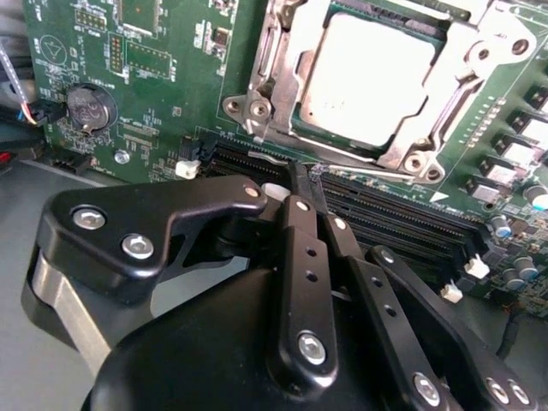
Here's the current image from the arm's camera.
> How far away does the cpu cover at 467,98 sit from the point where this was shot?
13 cm.
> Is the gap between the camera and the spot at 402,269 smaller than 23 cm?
Yes.
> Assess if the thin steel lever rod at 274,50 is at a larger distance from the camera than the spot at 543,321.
No.
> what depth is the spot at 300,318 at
7 cm.
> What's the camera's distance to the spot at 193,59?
14 cm.
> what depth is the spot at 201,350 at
6 cm.
